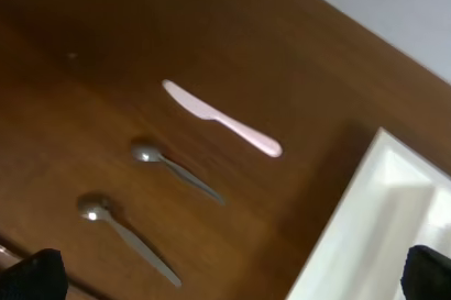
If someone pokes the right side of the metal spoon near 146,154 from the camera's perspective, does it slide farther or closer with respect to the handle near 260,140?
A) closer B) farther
B
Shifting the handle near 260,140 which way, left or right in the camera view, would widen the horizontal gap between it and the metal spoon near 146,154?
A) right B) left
A
